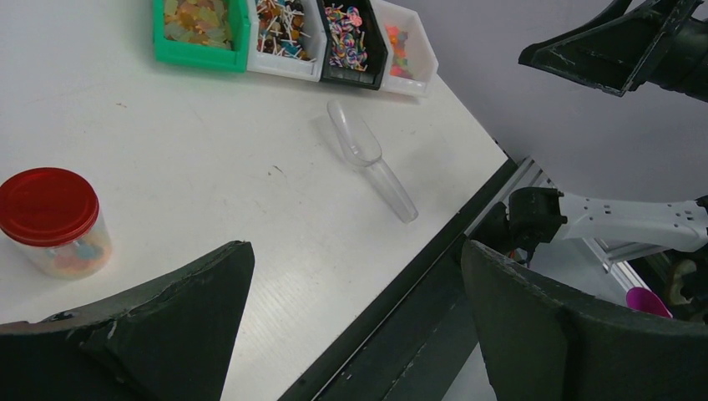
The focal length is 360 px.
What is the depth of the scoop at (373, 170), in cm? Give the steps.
True size: about 22.1 cm
Edge pixels: (333, 100), (402, 221)
Size in the image = sqrt((402 - 333)^2 + (221 - 100)^2) = 139 px
Depth = focal length * true size / size in the image = 360 * 22.1 / 139 = 57.2 cm
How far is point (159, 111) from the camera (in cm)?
48.3
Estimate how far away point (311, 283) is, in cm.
48.1
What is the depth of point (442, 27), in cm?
84.2
